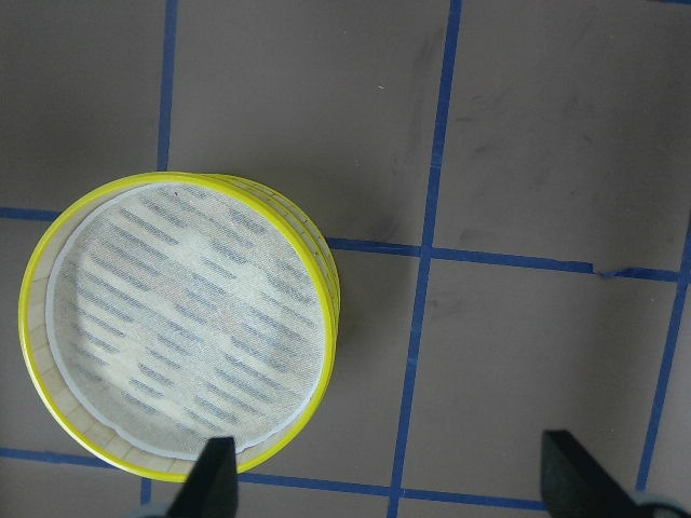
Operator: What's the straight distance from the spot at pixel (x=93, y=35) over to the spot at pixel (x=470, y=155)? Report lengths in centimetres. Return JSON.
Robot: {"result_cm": 34.8}
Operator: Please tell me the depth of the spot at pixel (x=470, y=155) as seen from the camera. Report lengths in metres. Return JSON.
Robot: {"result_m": 0.448}
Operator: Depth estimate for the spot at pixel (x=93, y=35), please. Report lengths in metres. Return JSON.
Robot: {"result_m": 0.438}
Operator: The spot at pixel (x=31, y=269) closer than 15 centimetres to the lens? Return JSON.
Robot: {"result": false}
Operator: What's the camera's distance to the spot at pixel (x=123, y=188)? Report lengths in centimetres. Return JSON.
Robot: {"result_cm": 35.0}
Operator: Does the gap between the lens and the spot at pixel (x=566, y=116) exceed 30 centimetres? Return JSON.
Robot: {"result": true}
